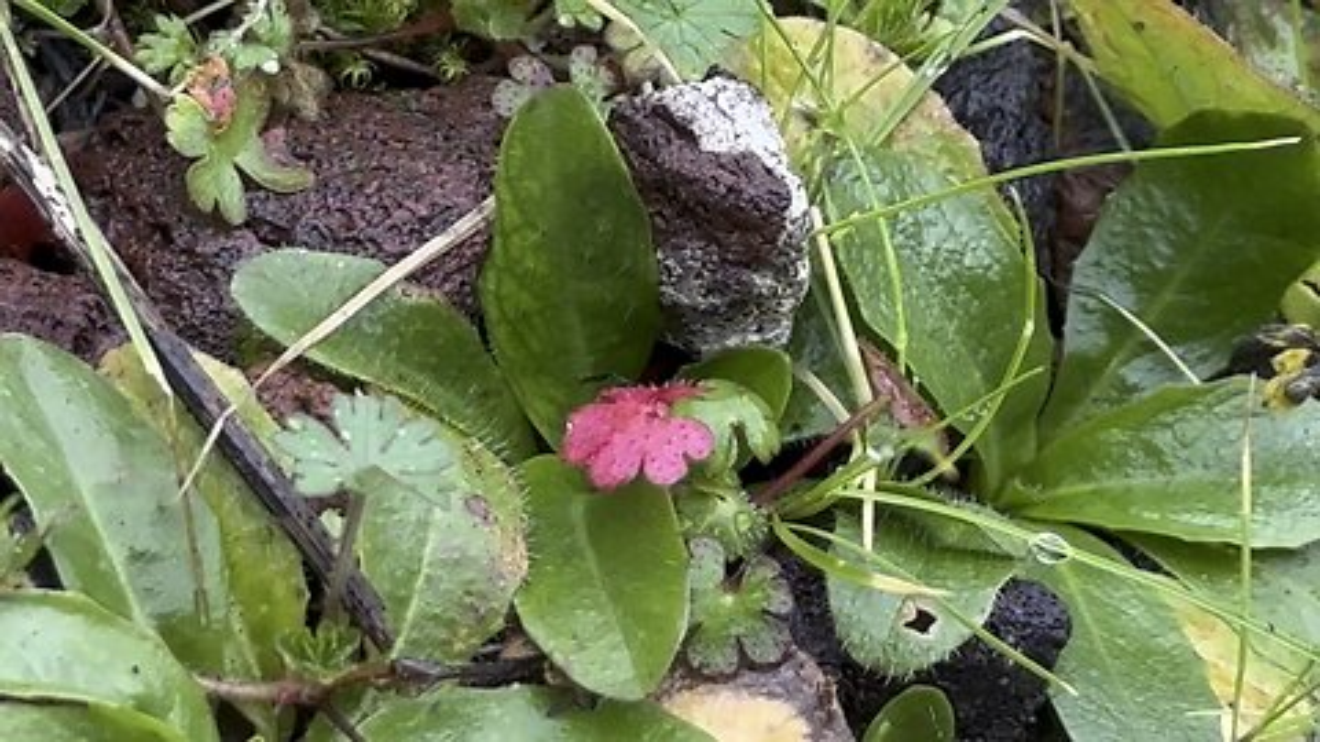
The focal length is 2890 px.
Am I right that the green leaf @ [567, 262] is wider than 0.05 m? -> No
Range to the gray stone @ [719, 212] (meters)? Roughly is fine. Just the number. -> 0.42
Give me the longest visible dimension of the red object @ [636, 435]. Measure in meters. Roughly is fine. Just the number. -> 0.02
The green leaf @ [567, 262] length (meters)? Roughly is fine. Just the number. -> 0.05
How long does the gray stone @ [719, 212] measure from end to end (meters)? Roughly is fine. Just the number. -> 0.04
